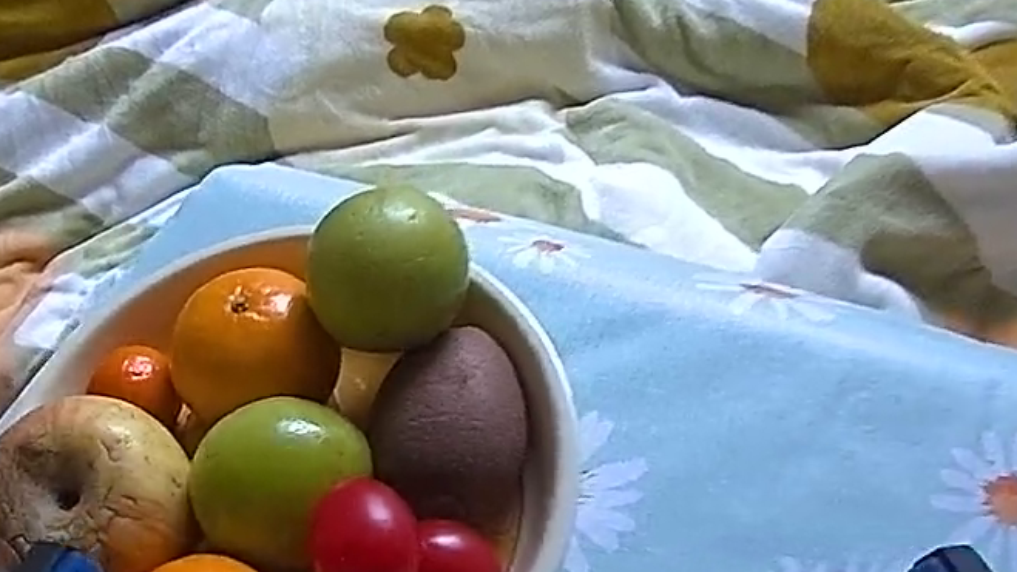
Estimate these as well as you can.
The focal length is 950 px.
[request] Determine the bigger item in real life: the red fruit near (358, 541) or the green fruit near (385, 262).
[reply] green fruit
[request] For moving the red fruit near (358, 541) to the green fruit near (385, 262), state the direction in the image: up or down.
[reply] up
